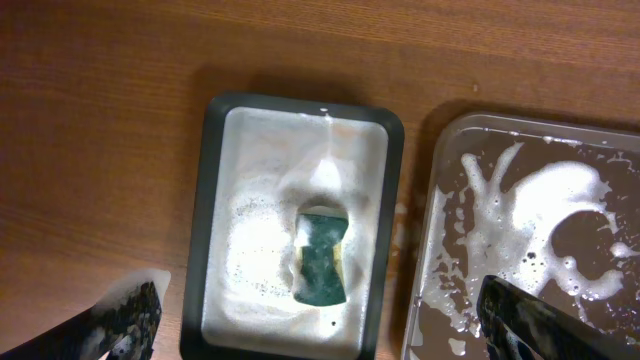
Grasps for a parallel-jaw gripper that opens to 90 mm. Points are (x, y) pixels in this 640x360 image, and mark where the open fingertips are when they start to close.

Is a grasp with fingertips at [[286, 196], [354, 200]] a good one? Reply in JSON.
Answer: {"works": false, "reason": "slips"}

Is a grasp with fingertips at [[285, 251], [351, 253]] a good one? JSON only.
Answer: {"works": true}

